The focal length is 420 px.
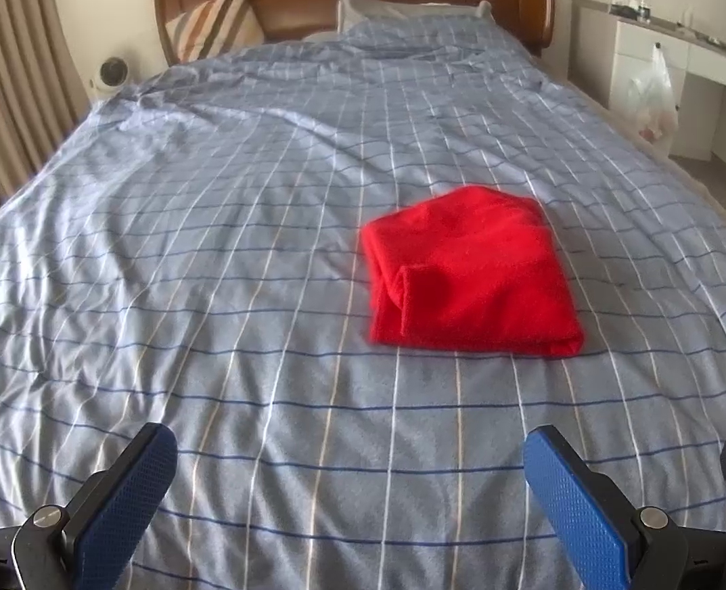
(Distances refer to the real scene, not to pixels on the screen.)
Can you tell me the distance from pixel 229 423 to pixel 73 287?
0.336 meters

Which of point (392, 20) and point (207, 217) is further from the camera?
point (392, 20)

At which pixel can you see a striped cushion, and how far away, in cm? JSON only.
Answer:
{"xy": [215, 24], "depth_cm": 146.2}

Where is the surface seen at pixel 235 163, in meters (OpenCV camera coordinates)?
(-0.223, -0.234, 0.688)

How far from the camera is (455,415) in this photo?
30.0cm

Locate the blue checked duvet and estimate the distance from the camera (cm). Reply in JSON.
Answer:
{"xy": [218, 279], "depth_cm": 44.8}

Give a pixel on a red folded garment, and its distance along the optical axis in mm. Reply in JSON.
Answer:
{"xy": [472, 276], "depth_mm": 366}

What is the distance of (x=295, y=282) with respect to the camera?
1.430 ft

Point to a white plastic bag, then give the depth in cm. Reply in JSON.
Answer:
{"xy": [655, 95], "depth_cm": 129.9}

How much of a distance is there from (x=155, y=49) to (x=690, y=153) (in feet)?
10.365

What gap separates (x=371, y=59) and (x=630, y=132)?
82.7 cm

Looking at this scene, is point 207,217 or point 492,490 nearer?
point 492,490

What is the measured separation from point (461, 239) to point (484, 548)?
0.300 meters

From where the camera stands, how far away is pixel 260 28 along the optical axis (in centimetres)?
157.1

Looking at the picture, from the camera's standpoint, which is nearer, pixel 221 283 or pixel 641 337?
pixel 641 337

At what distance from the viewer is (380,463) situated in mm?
280

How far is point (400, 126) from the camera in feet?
2.494

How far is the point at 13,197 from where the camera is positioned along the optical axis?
765 mm

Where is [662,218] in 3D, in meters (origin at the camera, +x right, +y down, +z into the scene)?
(0.432, -0.113, 0.480)

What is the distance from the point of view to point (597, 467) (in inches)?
10.15

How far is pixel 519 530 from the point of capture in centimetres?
23.7
